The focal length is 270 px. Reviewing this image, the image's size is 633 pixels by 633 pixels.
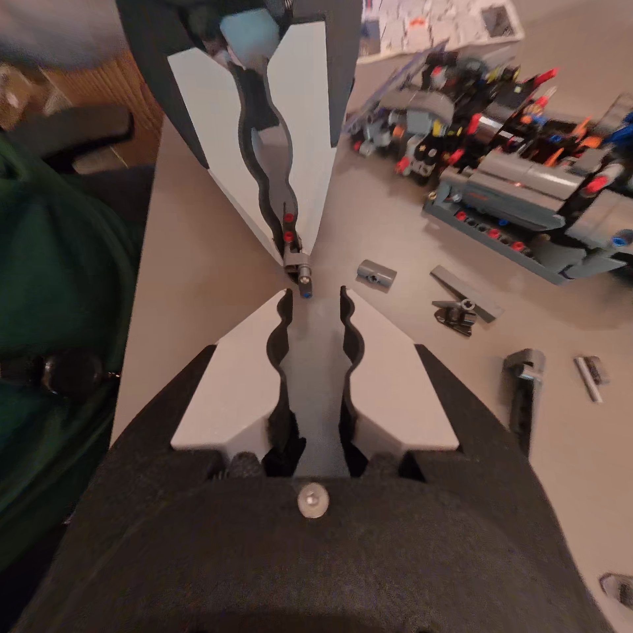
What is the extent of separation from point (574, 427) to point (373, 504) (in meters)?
0.16

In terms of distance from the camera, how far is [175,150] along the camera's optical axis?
0.26m

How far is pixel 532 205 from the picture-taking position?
0.14m

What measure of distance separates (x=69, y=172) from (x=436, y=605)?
0.62 m

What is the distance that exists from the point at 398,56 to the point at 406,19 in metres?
0.06

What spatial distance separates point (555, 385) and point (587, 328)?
4.1 centimetres

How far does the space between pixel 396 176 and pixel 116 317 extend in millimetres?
246

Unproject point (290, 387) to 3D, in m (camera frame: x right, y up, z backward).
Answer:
(-0.016, -0.044, -0.167)

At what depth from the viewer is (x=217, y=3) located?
9.9 cm

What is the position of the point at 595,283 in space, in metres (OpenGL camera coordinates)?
(0.172, 0.020, -0.163)

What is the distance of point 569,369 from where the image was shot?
0.15m

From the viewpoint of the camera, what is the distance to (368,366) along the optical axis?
84 mm

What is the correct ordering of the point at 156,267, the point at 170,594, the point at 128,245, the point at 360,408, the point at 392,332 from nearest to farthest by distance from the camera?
the point at 170,594 → the point at 360,408 → the point at 392,332 → the point at 156,267 → the point at 128,245

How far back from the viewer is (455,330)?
165 mm

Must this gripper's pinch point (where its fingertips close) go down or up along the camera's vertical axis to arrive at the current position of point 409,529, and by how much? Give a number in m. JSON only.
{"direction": "down", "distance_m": 0.052}

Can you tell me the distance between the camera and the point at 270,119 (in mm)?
145

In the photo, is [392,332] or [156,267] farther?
[156,267]

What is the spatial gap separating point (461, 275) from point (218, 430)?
0.570 feet

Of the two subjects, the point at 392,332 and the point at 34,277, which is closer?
the point at 392,332

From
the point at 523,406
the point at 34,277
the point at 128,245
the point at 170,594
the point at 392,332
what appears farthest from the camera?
the point at 128,245

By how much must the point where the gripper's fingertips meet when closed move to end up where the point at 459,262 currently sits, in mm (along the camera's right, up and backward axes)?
(97, 22, -28)

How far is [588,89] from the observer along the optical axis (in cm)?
21.6

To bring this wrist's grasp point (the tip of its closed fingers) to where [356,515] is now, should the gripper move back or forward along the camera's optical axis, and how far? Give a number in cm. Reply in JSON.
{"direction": "back", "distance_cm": 10.5}

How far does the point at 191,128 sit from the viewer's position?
0.396 ft

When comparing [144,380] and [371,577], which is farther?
[144,380]

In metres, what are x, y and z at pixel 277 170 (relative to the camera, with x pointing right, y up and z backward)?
(-0.034, 0.127, -0.231)

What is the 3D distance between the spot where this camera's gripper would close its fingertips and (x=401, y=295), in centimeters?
6.2
